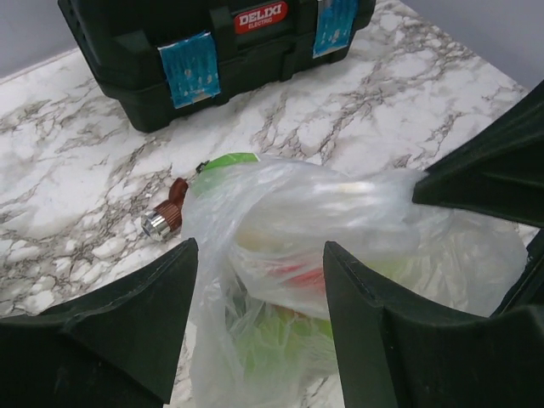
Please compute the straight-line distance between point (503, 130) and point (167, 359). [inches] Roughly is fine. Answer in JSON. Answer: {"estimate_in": 7}
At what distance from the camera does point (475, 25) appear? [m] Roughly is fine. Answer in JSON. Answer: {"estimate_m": 0.63}
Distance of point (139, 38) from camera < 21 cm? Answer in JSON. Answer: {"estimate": false}
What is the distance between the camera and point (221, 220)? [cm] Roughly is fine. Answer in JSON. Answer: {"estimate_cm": 19}
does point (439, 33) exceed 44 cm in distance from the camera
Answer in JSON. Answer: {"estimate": true}
